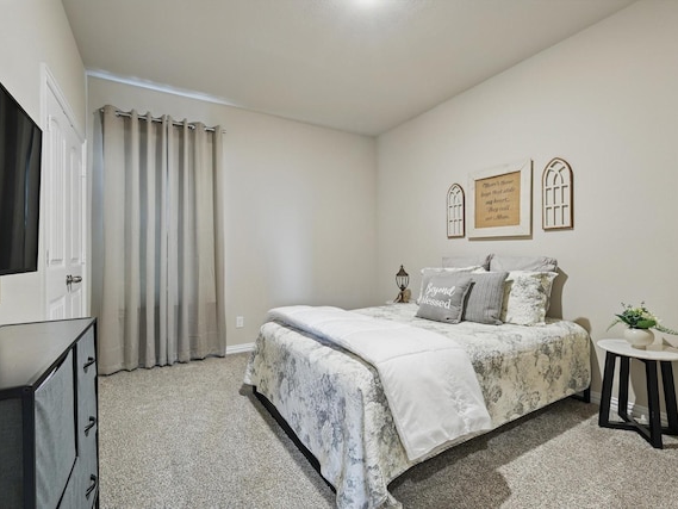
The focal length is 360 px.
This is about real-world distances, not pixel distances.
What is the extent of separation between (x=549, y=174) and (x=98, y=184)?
3817 mm

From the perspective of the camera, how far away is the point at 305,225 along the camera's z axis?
4273 millimetres

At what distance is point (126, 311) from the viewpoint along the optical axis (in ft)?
10.9

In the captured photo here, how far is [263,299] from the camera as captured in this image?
4029 millimetres

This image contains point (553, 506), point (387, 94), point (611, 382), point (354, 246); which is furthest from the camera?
point (354, 246)

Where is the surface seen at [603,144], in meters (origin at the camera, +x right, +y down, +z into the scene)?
(1.83, -0.76, 2.42)

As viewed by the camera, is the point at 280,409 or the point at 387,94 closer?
the point at 280,409

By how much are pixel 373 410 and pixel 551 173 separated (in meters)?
2.33

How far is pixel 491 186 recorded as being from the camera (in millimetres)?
3168

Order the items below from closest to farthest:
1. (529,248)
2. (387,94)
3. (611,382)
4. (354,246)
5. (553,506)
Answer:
(553,506), (611,382), (529,248), (387,94), (354,246)

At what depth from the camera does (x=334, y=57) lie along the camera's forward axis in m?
2.90

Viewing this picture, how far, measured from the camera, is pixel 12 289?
1457 mm

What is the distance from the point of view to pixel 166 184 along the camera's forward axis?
3.48m

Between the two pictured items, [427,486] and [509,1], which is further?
[509,1]

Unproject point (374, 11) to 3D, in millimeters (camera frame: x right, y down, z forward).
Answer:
(236, -1586, 2337)

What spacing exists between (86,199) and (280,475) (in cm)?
280

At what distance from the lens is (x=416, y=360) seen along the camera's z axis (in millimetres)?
1611

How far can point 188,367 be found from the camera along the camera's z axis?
337cm

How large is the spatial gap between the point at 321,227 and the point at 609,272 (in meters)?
2.90

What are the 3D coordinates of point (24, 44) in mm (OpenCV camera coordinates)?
(-1367, -914, 1610)

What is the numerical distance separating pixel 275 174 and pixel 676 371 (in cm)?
374

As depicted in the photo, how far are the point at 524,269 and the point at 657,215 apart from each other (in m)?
0.86

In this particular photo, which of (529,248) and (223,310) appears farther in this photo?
(223,310)
